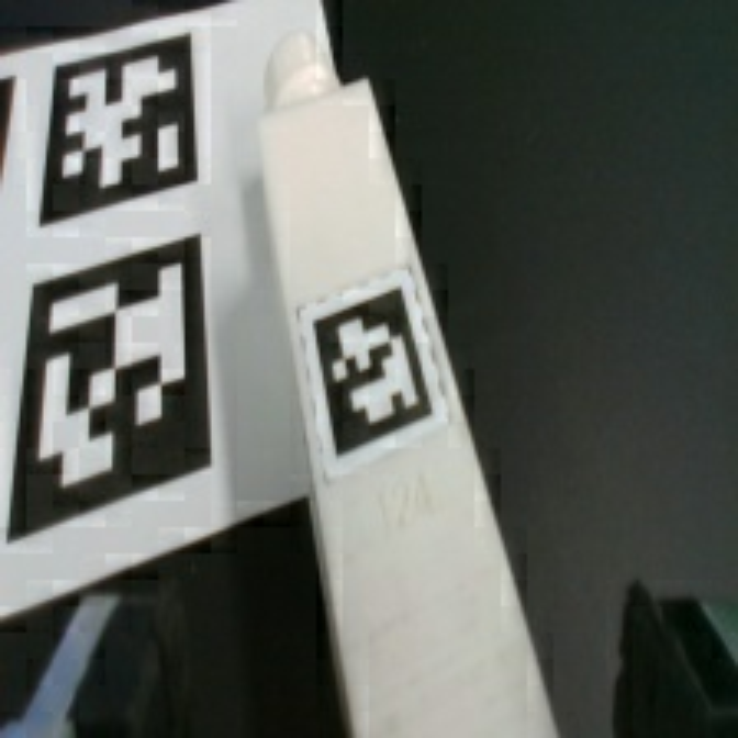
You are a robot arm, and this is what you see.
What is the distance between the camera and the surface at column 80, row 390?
14.0 cm

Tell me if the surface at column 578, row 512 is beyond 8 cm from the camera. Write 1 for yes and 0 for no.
1

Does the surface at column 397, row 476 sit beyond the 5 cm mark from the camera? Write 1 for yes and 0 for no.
1

